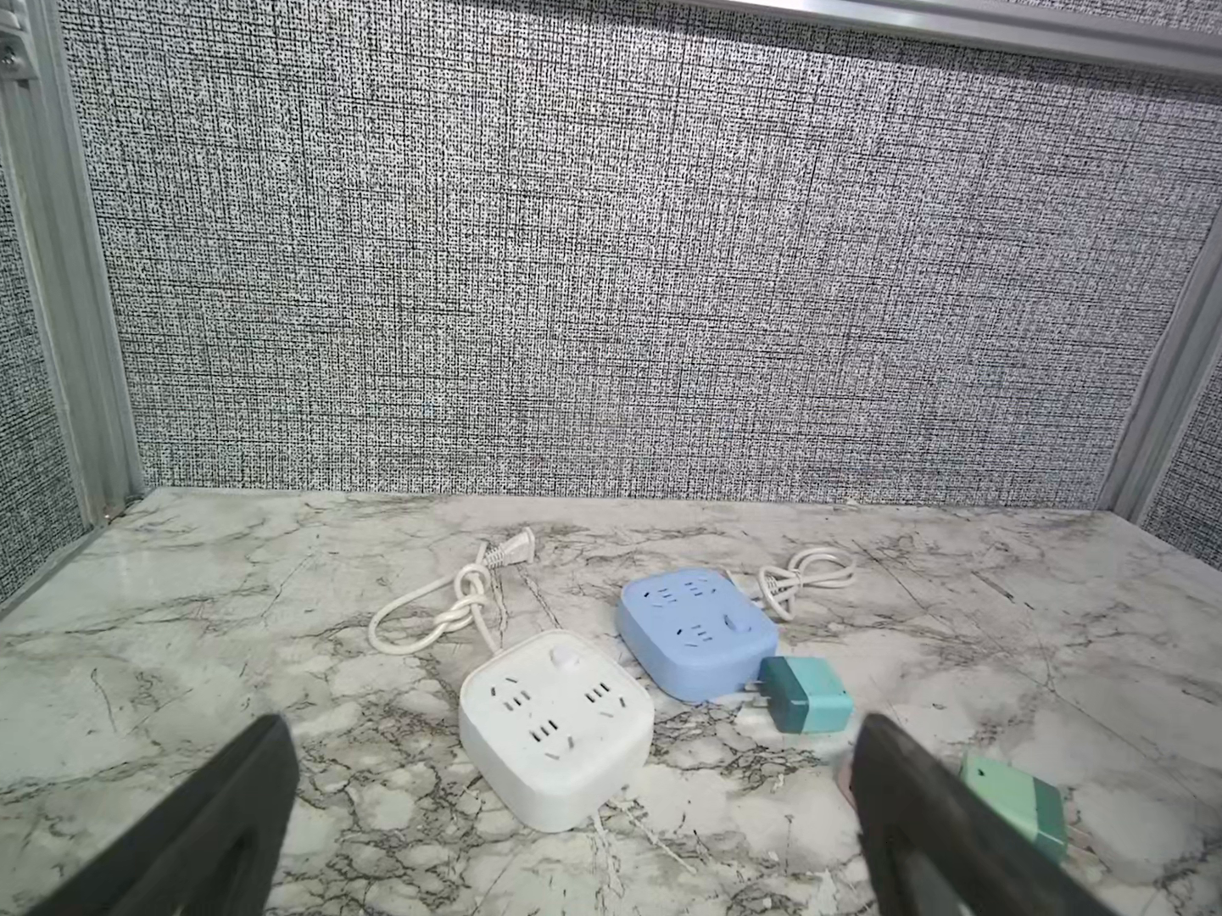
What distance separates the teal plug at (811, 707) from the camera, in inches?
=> around 14.1 inches
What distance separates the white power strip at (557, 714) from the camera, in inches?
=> around 13.0 inches
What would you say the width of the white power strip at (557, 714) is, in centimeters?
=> around 10.0 centimeters
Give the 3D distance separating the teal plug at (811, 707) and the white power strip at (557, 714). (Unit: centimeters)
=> around 16.3 centimeters
